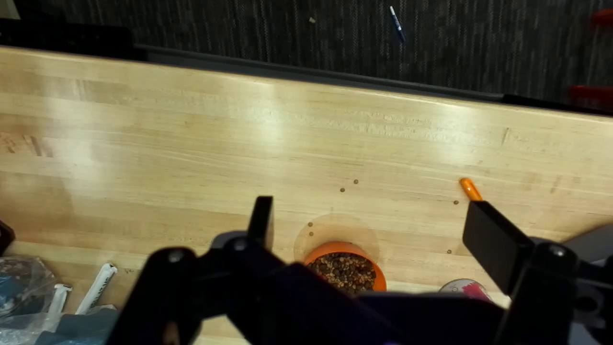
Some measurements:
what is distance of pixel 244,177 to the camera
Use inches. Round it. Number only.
19

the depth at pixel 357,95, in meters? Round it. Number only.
0.44

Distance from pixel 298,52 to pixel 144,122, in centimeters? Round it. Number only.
98

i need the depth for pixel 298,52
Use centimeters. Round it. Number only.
134

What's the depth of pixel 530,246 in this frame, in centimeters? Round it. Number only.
12

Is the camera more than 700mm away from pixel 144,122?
Nope.

